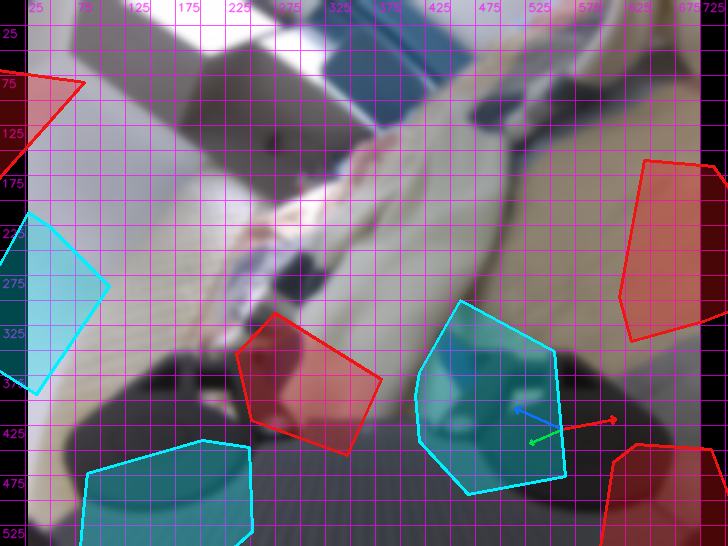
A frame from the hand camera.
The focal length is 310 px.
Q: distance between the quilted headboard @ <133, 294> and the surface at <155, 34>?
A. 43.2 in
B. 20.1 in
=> A.
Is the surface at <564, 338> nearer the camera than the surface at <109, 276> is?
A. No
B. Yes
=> B.
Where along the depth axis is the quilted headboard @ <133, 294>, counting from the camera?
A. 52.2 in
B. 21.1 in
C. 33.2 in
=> C.
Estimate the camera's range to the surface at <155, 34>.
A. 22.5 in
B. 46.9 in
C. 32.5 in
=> C.
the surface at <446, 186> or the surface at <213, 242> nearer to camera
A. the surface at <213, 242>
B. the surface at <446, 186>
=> B.
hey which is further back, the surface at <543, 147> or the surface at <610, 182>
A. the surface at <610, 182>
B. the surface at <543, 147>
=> B.
